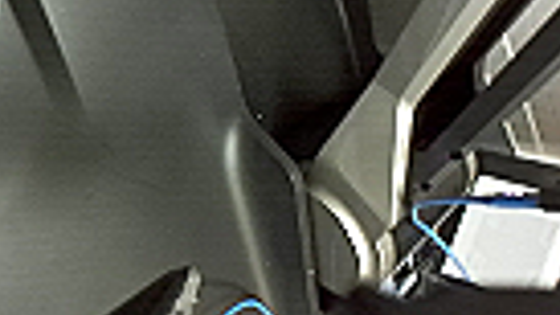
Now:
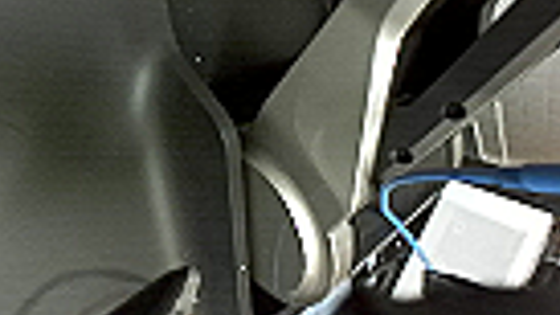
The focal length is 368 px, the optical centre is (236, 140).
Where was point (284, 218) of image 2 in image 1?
[338, 230]
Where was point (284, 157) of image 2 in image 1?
[336, 189]
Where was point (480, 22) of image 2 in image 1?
[474, 80]
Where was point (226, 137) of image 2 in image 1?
[295, 179]
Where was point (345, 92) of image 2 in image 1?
[378, 143]
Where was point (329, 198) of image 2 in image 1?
[372, 216]
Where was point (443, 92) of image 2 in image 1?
[446, 142]
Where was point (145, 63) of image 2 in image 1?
[229, 129]
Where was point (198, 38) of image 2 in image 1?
[259, 100]
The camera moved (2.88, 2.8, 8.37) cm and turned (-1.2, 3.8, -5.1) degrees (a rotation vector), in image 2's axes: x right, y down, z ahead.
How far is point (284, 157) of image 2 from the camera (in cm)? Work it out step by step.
Match in image 1: (336, 189)
Lens distortion: small
Without the rotation = (336, 189) rotated by (1.2, -3.8, 5.1) degrees = (306, 188)
Shift in y = 188 - 157 = 31 px
Pixels from centre = 188 - 140 = 48 px
Depth = (focal length * move down - pixels from centre * move ahead) / shift = (368 * 2.8 - 48 * 8.37) / 31 = (1030.4 - 401.76) / 31 = 628.64 / 31 = 20.3 cm
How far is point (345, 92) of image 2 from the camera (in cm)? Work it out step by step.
Match in image 1: (378, 143)
Lens distortion: small
Without the rotation = (378, 143) rotated by (1.2, -3.8, 5.1) degrees = (350, 147)
Shift in y = 147 - 92 = 55 px
Pixels from centre = 147 - 140 = 7 px
Depth = (focal length * move down - pixels from centre * move ahead) / shift = (368 * 2.8 - 7 * 8.37) / 55 = (1030.4 - 58.59) / 55 = 971.81 / 55 = 17.7 cm
